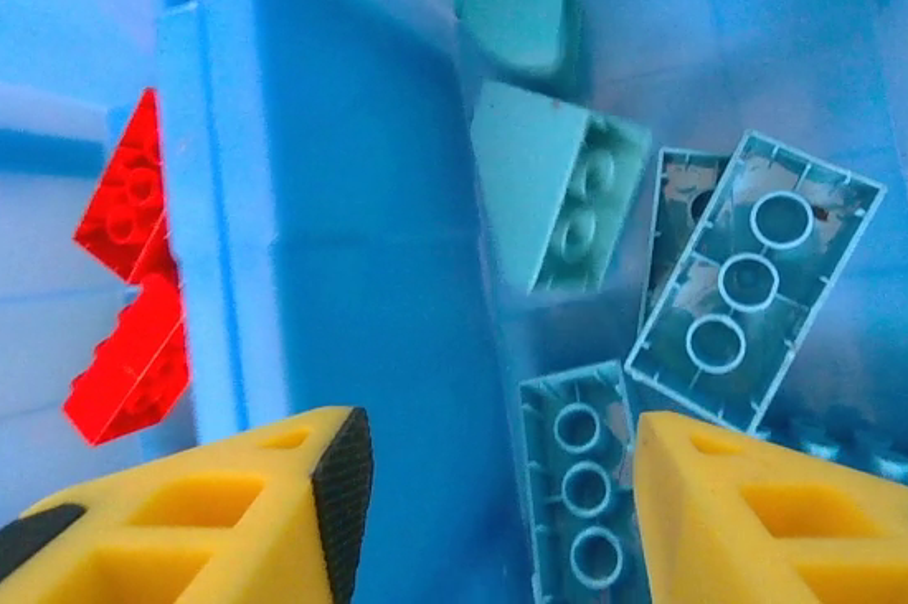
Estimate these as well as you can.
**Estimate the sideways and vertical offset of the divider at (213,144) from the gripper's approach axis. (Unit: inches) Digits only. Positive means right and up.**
-2.0, 1.2

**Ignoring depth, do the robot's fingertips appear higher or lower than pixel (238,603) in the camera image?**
higher

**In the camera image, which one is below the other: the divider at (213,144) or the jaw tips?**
the jaw tips

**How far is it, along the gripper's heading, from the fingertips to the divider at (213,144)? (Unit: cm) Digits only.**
4.0

